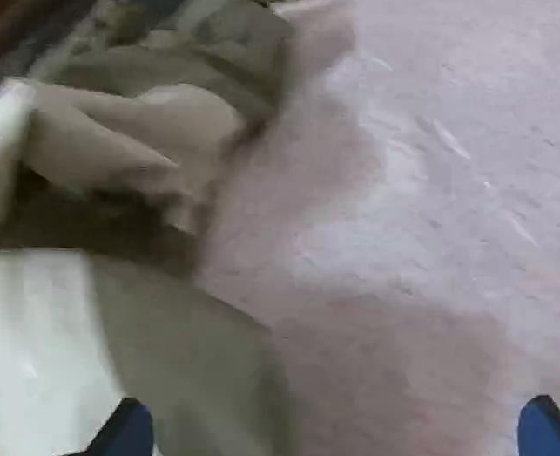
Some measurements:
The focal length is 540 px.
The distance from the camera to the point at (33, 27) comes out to 181.9 centimetres.
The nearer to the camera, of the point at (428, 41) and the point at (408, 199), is the point at (408, 199).
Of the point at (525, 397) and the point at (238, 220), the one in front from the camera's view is the point at (525, 397).
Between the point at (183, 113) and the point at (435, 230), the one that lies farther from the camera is the point at (183, 113).
